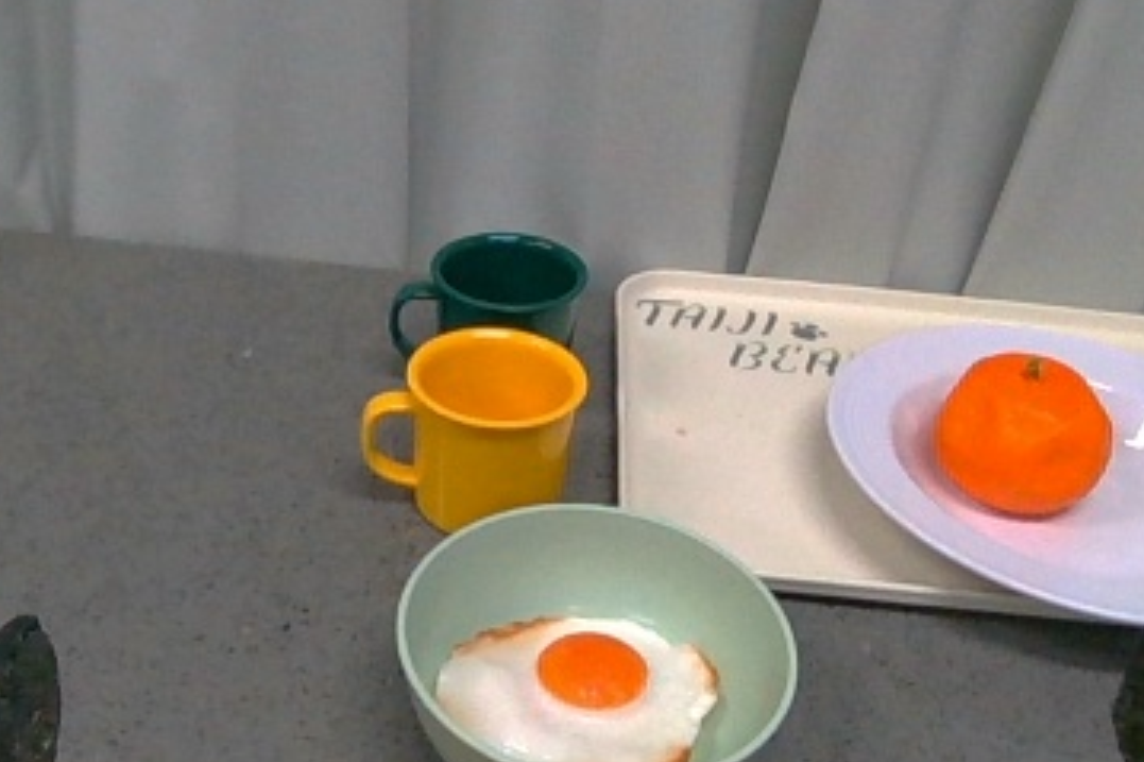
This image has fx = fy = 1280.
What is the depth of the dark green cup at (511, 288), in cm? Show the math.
Physical span ≈ 9.3 cm
Opposite edges: (397, 298), (584, 283)
Span in the image = √((584 − 397)² + (298 − 283)²) = 188 px
Distance from the camera = focal length × physical span ÷ span in the image = 1280 × 9.3 ÷ 188 = 63.3 cm
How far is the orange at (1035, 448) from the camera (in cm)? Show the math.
Physical span ≈ 7.4 cm
Opposite edges: (963, 375), (1084, 497)
Span in the image = √((1084 − 963)² + (497 − 375)²) = 172 px
Distance from the camera = focal length × physical span ÷ span in the image = 1280 × 7.4 ÷ 172 = 55.1 cm
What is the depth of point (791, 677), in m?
0.41
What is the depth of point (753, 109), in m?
0.70
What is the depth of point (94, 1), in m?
0.70
